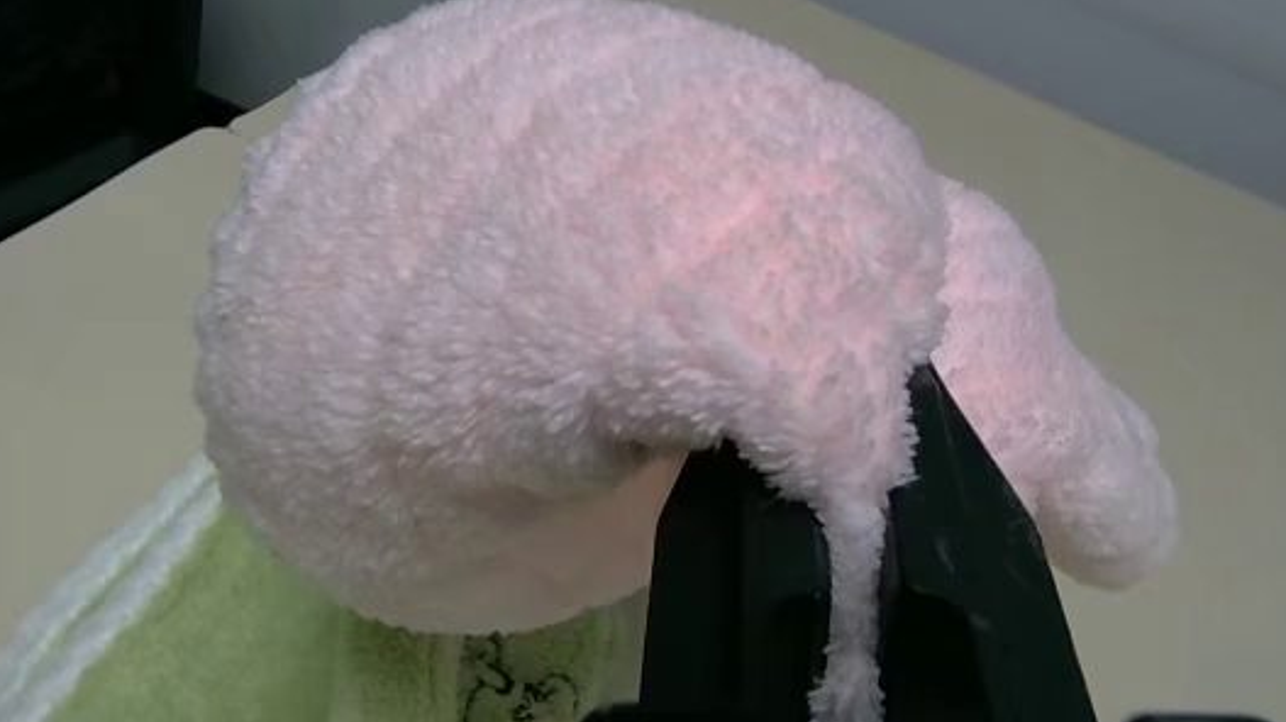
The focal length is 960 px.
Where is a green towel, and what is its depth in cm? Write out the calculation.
Position in the image: (189, 693)
Endpoints: (3, 650), (621, 650)
Apparent size = 621 - 3 = 618 px
Physical size ~ 14.2 cm
Depth = focal length * physical size / apparent size = 960 * 14.2 / 618 = 22.1 cm
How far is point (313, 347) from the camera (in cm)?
10.7
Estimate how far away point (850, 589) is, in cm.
8.2
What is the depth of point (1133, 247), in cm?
72.2
